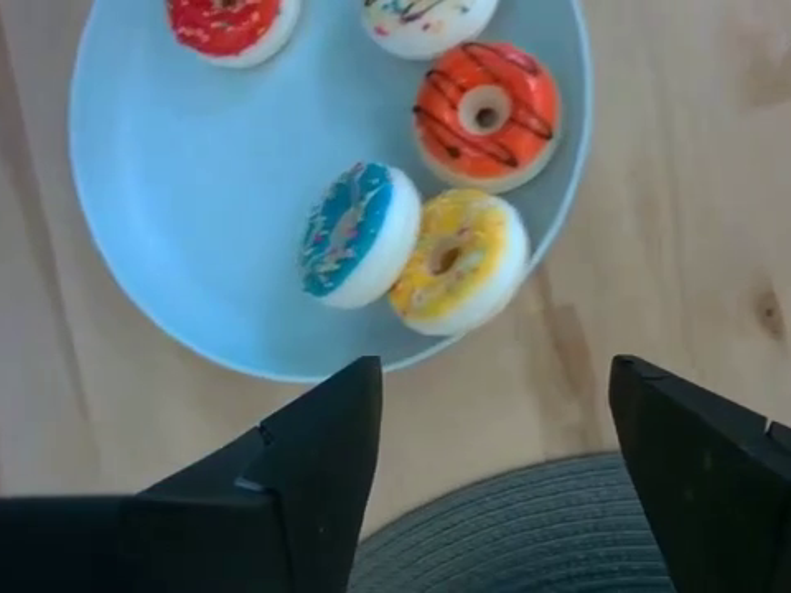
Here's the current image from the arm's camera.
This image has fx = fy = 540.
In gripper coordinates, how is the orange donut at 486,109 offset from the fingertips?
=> 2 mm to the left / 51 mm up / 84 mm forward
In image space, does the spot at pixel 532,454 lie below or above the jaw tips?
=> below
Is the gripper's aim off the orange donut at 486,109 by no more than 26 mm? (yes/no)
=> no
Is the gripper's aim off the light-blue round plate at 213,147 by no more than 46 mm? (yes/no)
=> no
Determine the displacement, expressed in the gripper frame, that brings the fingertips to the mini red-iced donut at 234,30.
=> 88 mm to the left / 77 mm up / 109 mm forward
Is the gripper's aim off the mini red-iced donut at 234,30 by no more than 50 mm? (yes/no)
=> no
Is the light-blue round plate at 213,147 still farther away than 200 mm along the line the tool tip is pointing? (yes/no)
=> no
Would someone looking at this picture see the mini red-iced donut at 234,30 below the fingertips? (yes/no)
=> no
